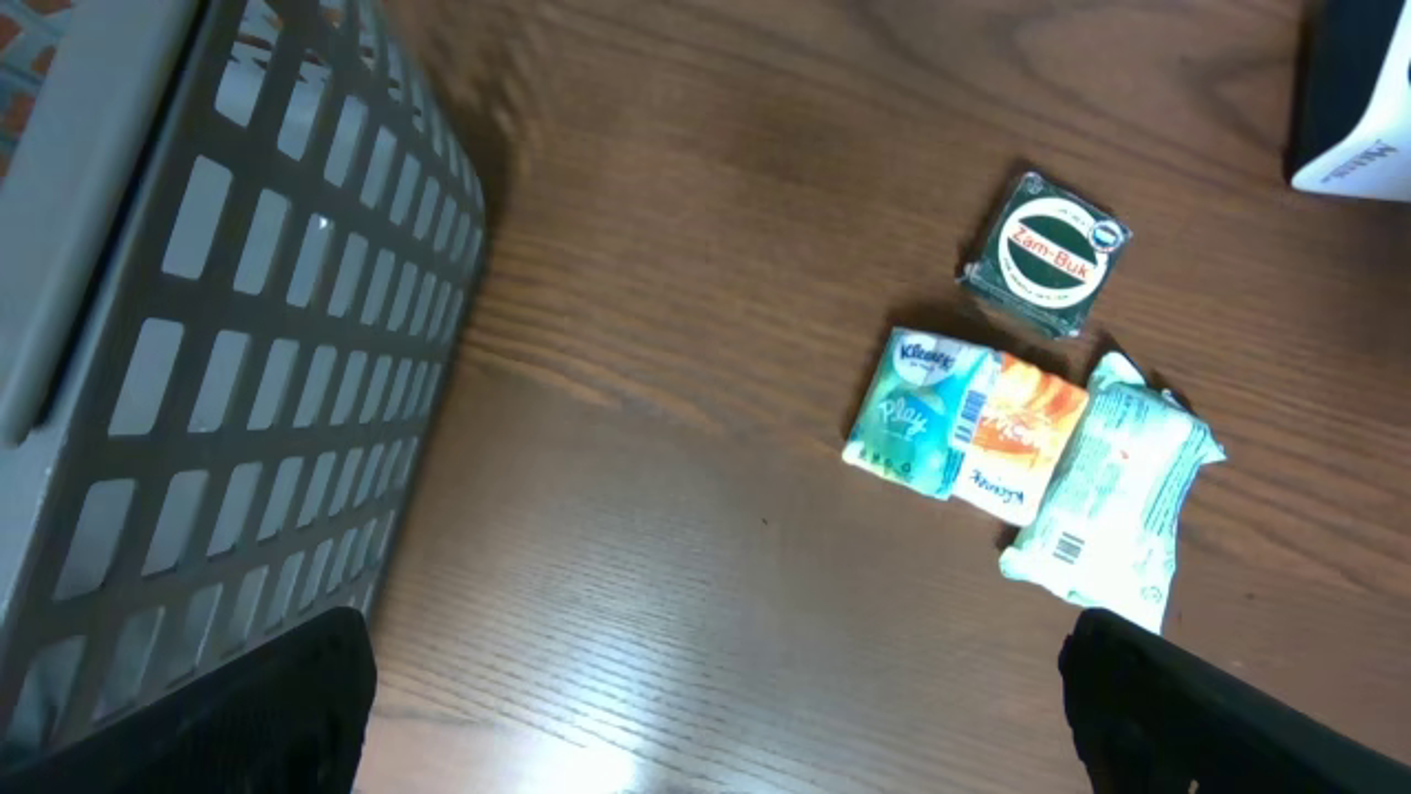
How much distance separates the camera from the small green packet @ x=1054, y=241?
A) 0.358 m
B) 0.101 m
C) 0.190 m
A)
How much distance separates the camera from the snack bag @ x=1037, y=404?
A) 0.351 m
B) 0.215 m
A)
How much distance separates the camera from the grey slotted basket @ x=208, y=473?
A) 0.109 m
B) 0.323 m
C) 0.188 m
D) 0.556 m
C)
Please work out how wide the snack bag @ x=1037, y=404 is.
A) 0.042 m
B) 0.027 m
A)
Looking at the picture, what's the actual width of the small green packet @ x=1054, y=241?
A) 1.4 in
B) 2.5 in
B)
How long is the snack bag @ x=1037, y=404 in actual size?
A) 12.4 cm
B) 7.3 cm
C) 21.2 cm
B)
